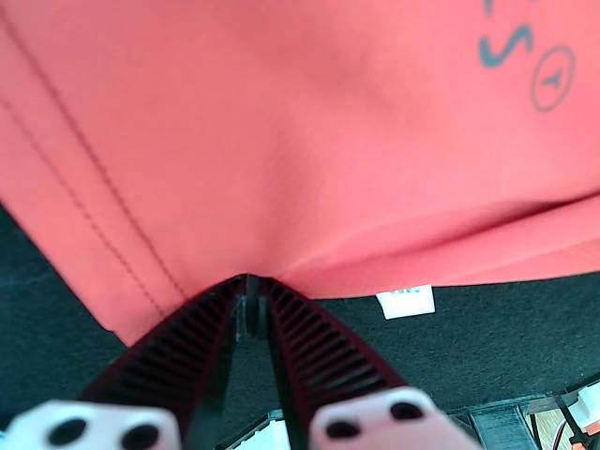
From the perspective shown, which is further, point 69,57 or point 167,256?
point 167,256

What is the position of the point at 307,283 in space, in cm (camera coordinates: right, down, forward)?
(0.6, 2.1, 13.6)

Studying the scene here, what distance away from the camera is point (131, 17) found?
0.224 feet

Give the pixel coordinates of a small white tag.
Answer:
[405, 300]

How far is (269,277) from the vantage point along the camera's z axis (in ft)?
0.408

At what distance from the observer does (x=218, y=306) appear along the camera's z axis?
111 millimetres

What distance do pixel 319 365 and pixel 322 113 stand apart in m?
0.053

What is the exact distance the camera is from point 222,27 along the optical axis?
7.4 cm

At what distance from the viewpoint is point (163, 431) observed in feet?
0.232

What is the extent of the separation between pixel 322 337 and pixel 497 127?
68mm

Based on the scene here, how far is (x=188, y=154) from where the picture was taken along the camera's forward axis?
0.294 feet

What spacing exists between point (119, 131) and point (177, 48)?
0.020 metres

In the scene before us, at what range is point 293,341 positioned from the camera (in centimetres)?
9.7

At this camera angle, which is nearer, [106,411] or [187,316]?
[106,411]

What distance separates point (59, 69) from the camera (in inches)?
2.81

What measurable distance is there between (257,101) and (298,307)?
53 millimetres

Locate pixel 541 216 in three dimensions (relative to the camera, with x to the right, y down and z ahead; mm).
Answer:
(82, -1, 140)
